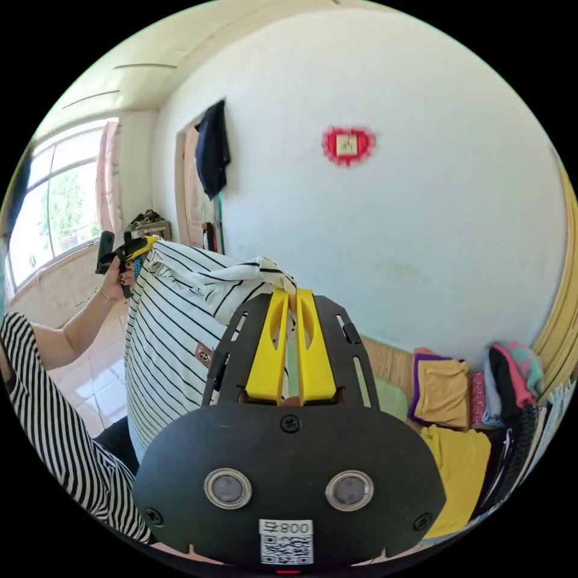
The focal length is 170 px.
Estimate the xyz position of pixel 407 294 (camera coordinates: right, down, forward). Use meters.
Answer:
(0.662, 0.000, 0.823)

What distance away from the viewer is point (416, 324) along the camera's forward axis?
2.783 feet

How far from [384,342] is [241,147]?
1736mm

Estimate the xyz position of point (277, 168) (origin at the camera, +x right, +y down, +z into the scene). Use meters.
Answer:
(-0.088, -0.805, 0.902)

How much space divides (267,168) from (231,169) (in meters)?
0.370

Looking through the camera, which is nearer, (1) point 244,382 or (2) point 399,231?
(1) point 244,382

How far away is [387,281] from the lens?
864mm

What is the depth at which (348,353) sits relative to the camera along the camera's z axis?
0.240 ft

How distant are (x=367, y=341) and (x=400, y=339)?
0.222 m

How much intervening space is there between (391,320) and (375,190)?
2.457ft

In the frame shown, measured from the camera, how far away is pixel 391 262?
0.813m

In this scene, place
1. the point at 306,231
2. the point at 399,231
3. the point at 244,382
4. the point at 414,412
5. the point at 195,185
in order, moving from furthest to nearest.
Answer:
the point at 195,185
the point at 306,231
the point at 399,231
the point at 414,412
the point at 244,382

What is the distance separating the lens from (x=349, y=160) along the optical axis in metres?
0.695

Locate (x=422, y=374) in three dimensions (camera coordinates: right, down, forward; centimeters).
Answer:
(68.4, 41.6, 66.1)

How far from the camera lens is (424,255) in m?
0.700

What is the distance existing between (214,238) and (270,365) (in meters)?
1.532

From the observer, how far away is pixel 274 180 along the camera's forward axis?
95.1 centimetres

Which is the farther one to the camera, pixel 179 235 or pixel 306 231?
pixel 179 235

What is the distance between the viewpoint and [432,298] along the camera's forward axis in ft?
2.444

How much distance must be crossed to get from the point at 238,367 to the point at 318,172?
3.438 ft

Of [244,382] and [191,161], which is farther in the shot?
[191,161]

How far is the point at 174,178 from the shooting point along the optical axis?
143.3 cm

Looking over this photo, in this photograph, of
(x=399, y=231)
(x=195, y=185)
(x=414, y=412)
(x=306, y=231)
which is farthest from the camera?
(x=195, y=185)
